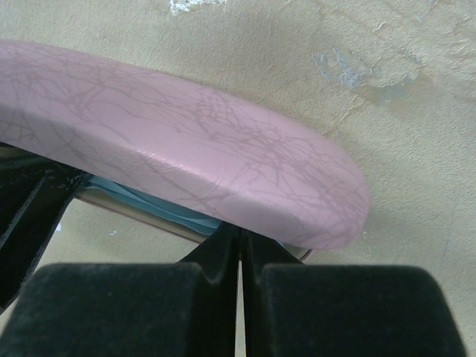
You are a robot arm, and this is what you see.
**Question:** Is the pink case at [161, 134] less than 0.15 m away from the gripper tips or not?
**Answer:** Yes.

**Question:** In this image, how far are the gripper's fingertips from the light blue cloth at [202, 223]? Tell me briefly.
**Answer:** 0.020 m from the fingertips.

